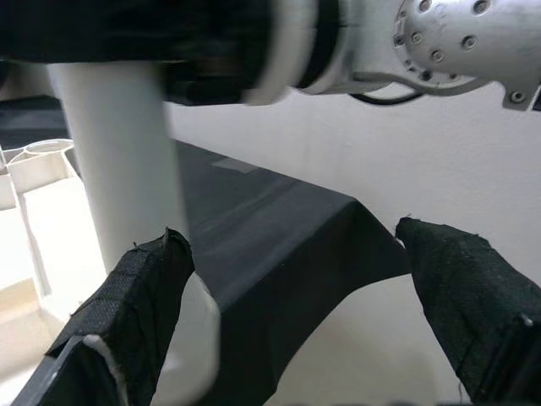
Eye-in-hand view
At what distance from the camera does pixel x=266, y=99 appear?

The camera sees pixel x=266, y=99 at a depth of 5.8 inches.

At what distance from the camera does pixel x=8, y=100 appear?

The camera sees pixel x=8, y=100 at a depth of 31.9 inches.

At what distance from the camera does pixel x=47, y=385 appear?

The camera sees pixel x=47, y=385 at a depth of 2.2 inches.

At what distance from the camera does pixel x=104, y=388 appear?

The camera sees pixel x=104, y=388 at a depth of 2.5 inches.

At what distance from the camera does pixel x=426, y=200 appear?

The camera sees pixel x=426, y=200 at a depth of 16.4 inches.

